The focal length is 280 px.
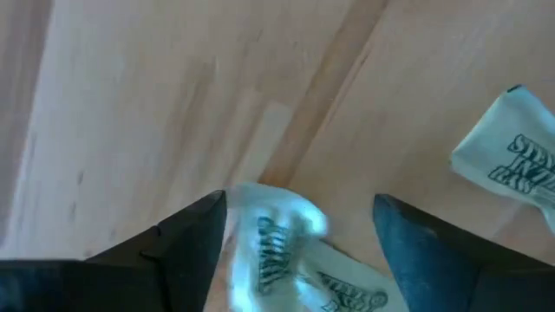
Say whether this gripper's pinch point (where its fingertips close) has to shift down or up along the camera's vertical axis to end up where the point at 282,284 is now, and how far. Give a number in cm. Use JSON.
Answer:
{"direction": "down", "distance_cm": 3.5}

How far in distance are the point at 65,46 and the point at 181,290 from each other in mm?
93

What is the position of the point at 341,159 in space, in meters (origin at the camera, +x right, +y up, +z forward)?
(0.023, -0.001, 0.106)

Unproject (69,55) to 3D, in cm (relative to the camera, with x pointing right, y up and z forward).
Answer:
(-7.4, 3.6, 9.8)

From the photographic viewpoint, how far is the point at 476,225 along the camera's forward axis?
11.1 cm

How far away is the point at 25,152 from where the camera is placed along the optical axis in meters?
0.111

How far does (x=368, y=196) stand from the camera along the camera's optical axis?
0.361 ft

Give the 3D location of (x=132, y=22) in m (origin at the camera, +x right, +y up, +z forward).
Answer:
(-0.050, 0.046, 0.094)

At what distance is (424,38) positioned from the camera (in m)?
0.091

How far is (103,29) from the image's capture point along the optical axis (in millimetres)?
95

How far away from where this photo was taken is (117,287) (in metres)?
0.045

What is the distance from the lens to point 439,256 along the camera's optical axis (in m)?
0.070

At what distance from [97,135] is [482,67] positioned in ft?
0.462

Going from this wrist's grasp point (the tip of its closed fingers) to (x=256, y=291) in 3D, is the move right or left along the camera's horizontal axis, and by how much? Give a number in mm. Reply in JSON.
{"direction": "left", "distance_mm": 20}

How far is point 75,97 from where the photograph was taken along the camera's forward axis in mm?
103

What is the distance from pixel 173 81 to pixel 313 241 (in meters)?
0.081

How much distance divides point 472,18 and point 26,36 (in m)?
0.150

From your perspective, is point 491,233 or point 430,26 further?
point 491,233

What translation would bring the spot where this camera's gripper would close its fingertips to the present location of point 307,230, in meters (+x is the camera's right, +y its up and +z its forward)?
(0.001, -0.009, 0.002)

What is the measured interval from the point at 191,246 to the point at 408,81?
8.6 centimetres

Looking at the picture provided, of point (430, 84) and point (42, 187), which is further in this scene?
point (42, 187)

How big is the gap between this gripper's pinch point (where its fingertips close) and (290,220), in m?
0.008

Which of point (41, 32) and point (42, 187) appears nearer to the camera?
point (41, 32)

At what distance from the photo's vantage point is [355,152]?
0.343 feet
